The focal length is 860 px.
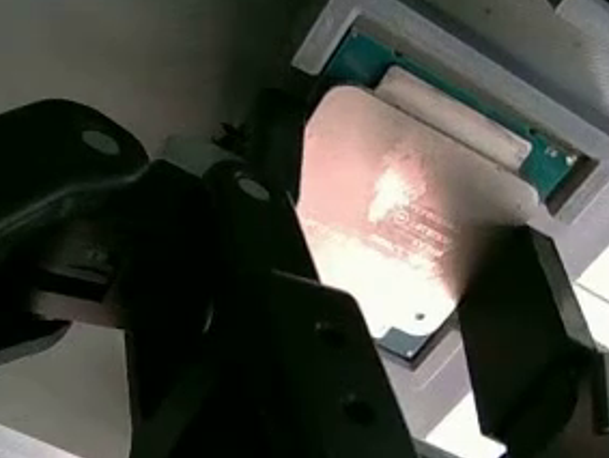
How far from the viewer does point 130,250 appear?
10.6cm

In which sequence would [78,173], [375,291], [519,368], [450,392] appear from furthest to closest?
[450,392] > [375,291] > [519,368] > [78,173]

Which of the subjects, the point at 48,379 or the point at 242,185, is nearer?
the point at 242,185

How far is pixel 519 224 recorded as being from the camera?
0.485 feet

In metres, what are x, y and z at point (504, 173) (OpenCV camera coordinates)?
(0.034, -0.009, 0.143)

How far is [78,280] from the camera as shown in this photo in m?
0.104

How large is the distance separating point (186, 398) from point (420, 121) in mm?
66

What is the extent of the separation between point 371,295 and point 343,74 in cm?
4.1

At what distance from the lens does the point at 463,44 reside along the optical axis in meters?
0.136

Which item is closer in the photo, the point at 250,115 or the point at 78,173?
the point at 78,173

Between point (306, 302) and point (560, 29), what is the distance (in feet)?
0.262

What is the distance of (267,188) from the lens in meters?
0.114

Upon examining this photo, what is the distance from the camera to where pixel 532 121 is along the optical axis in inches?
5.62

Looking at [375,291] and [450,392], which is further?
[450,392]

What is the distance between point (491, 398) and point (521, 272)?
2.2 centimetres

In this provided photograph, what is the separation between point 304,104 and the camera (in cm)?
14.2

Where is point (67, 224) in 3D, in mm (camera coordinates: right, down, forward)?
(-28, 0, 101)

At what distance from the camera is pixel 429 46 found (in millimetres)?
136

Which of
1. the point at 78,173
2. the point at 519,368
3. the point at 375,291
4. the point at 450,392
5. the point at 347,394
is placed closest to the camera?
the point at 347,394

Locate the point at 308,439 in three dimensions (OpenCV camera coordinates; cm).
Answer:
(0.0, 1.8, 7.3)

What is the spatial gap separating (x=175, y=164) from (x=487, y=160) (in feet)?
0.179

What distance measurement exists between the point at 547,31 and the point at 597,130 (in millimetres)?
19

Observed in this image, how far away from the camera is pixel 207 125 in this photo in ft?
0.518
